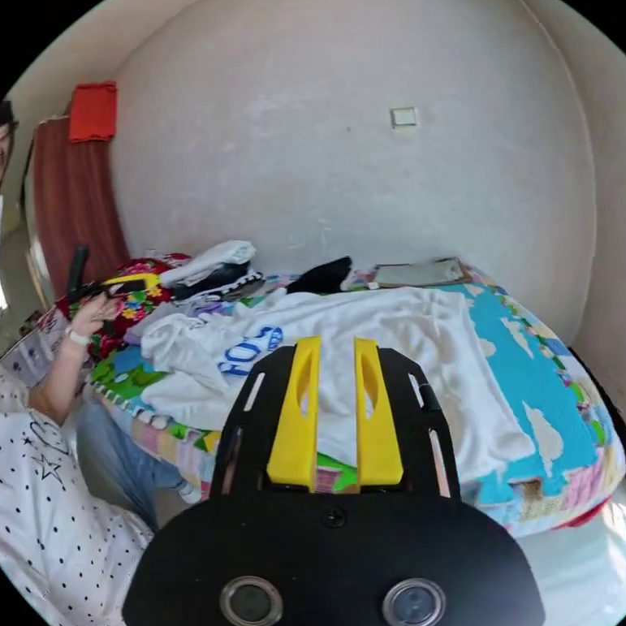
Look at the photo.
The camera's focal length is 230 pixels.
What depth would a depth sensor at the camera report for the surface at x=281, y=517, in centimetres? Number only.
4.0
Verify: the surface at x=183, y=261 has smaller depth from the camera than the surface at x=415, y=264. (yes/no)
no
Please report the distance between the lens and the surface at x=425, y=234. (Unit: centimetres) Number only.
99.9
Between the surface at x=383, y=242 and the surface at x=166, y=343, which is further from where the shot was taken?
surface at x=383, y=242
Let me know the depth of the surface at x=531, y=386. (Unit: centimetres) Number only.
26.2
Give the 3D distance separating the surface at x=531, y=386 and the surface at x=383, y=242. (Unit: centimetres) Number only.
93.3
